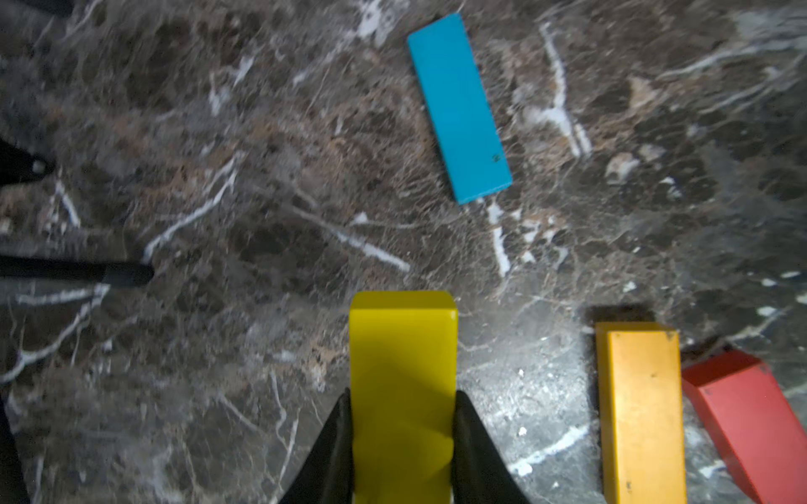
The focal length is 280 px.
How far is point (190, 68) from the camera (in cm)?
19.6
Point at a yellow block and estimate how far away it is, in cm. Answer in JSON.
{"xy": [402, 324], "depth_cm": 7.6}
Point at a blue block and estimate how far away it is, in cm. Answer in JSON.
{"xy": [460, 114], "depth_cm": 14.8}
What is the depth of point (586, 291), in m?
0.15
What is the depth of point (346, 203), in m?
0.18
